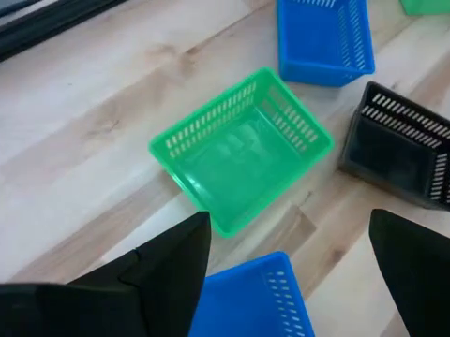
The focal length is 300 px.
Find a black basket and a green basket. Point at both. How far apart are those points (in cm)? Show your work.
Black basket: pixel (408, 150), depth ≈ 41.2 cm
Green basket: pixel (235, 153), depth ≈ 35.0 cm
Gap in the image plane ≈ 22.9 cm
Depth gap = 41.2 - 35.0 = 6.2 cm
Distance = sqrt(gap in the image plane^2 + depth gap^2) = sqrt(22.9^2 + 6.2^2) = 23.7 cm
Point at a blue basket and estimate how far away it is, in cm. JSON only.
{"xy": [325, 40], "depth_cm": 42.8}
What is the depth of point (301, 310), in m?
0.267
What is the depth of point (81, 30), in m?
0.345
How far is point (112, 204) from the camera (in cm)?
30.5
